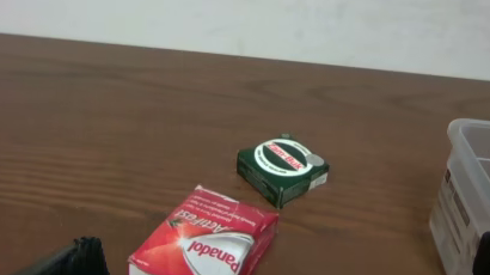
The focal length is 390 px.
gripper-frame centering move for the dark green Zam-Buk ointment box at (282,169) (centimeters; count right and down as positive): 0.1, 12.2
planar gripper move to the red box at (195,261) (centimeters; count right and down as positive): -5.4, 11.8
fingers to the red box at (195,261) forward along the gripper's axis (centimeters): 11.0
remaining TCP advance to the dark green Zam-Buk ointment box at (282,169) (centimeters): 22.1
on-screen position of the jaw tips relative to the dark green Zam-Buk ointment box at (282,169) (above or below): below
